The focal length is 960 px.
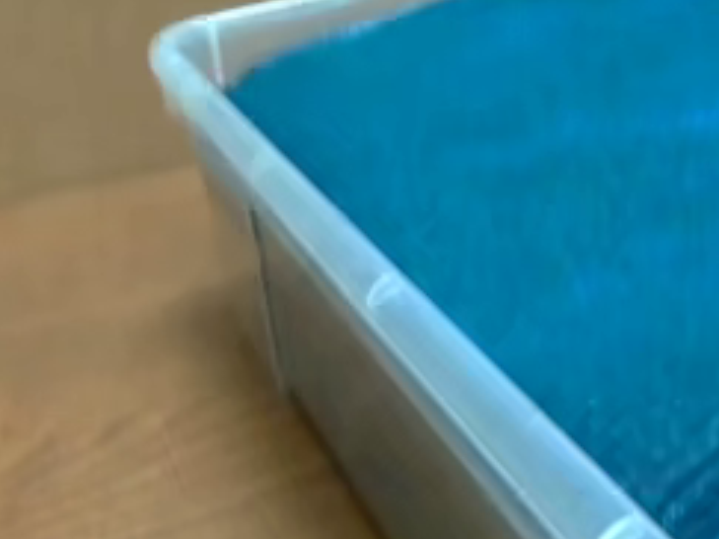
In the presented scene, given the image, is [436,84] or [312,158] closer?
[312,158]

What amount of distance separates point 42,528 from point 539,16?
0.267 meters

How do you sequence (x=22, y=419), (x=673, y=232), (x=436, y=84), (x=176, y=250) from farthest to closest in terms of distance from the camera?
(x=176, y=250)
(x=22, y=419)
(x=436, y=84)
(x=673, y=232)

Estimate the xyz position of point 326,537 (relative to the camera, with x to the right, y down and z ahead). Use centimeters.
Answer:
(-1.2, 9.1, 33.1)

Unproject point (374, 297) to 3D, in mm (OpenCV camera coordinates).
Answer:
(2, 6, 218)

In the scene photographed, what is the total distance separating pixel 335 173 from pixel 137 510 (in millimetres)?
146

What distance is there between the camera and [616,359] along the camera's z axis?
0.218 metres

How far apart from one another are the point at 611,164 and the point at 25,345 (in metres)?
0.280

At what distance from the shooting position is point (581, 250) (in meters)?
0.262

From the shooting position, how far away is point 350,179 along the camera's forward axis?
0.295 m

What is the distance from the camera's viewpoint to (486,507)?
20.9cm

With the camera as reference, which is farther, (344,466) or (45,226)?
(45,226)

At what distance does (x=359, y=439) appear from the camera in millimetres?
320

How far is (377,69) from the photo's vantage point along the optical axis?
35.8 cm

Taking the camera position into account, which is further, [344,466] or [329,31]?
[329,31]

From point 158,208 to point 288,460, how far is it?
240 mm

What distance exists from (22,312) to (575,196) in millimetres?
298

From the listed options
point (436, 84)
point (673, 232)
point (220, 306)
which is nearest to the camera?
point (673, 232)

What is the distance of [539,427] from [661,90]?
0.195 metres

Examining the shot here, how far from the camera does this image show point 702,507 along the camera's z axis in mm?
187

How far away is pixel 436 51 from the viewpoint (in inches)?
14.38

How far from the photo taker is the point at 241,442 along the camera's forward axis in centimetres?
37.5

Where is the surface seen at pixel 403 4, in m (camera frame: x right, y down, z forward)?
(0.017, -0.114, 0.427)
